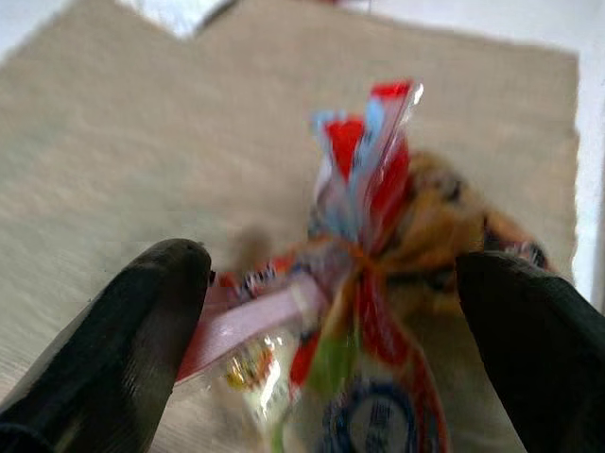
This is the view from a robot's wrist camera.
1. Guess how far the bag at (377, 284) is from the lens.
Approx. 9.9 cm
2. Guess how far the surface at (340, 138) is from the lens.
Approx. 11.6 cm
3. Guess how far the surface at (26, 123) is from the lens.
Approx. 19.5 cm
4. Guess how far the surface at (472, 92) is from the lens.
Approx. 20.3 cm
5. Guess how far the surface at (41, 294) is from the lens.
Approx. 14.4 cm
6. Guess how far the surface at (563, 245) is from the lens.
Approx. 15.3 cm
